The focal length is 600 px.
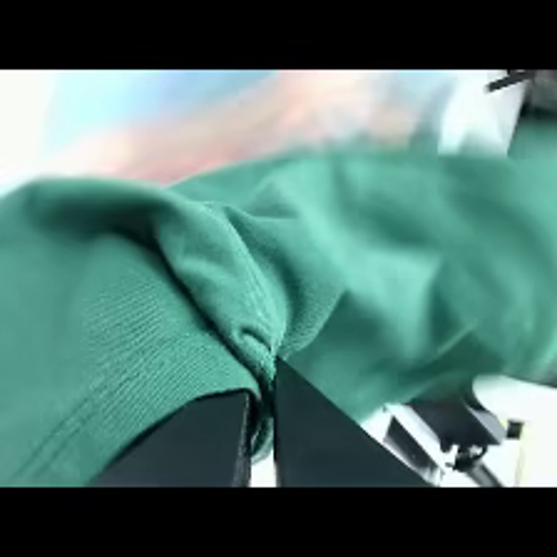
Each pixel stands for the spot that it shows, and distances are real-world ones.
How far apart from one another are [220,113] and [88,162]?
0.152 m

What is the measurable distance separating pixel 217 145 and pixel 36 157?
0.173m

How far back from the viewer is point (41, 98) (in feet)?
1.445

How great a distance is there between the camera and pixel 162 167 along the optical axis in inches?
19.84

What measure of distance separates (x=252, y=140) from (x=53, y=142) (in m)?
0.203

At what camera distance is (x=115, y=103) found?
483 millimetres

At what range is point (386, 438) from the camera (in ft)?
2.197

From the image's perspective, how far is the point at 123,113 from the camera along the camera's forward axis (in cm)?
48.7

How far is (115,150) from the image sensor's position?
0.477m

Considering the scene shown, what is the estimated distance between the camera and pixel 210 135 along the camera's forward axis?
1.787ft

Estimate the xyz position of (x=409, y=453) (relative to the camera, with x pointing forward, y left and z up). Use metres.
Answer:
(0.695, -0.174, -0.193)

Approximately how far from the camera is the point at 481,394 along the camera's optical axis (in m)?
0.632

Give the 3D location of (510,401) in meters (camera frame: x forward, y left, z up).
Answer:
(0.618, -0.260, -0.118)

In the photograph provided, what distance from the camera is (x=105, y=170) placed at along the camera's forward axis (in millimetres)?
468

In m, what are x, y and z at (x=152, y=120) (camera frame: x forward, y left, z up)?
(0.503, 0.090, 0.141)

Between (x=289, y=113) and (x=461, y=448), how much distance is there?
46.7 centimetres

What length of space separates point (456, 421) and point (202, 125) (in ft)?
1.425

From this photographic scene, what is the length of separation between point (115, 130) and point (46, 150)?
64 millimetres
